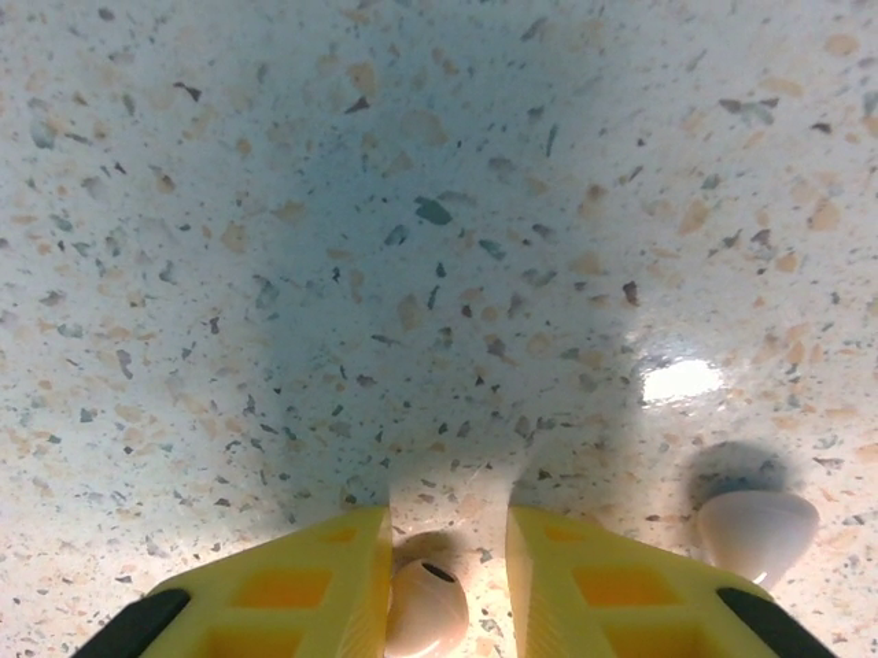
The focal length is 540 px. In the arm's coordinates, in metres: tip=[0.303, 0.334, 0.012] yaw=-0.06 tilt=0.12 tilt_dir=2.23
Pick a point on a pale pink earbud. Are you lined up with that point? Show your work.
Pale pink earbud: at (430, 607)
Where the gripper would land: (449, 533)
Offset right in the picture ≈ -0.003 m
Offset up in the picture ≈ -0.010 m
Picture right, in the arm's axes = (cos(yaw), sin(yaw)) = (cos(-0.06), sin(-0.06)) = (0.998, -0.060)
Picture up, in the arm's axes = (-sin(yaw), cos(yaw)) = (0.060, 0.998)
Move = offset right * picture right + offset up * picture up = -0.003 * (0.998, -0.060) + (-0.010) * (0.060, 0.998) = (-0.004, -0.010) m
New position = tip + move = (0.303, 0.334) + (-0.004, -0.010) = (0.299, 0.324) m
Distance to move = sqrt((-0.004)^2 + (-0.010)^2) = 0.011 m
Lined up (within 0.02 m)? 0.011 < 0.02, so yes
